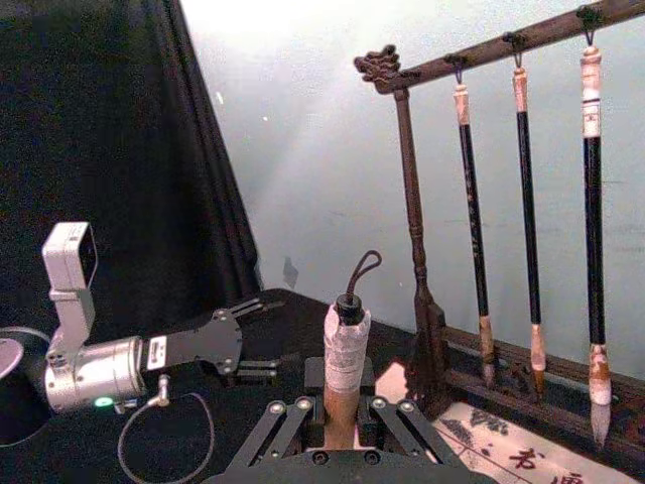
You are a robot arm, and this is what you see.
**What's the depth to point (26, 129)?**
It's about 78.5 cm away.

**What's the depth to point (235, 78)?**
It's about 80.5 cm away.

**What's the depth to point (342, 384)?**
It's about 12.8 cm away.

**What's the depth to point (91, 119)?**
It's about 83.7 cm away.

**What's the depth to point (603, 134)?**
It's about 33.6 cm away.

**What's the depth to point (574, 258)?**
It's about 38.6 cm away.

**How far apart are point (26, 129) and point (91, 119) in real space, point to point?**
roughly 11.8 cm

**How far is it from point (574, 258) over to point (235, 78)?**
About 69.1 cm.

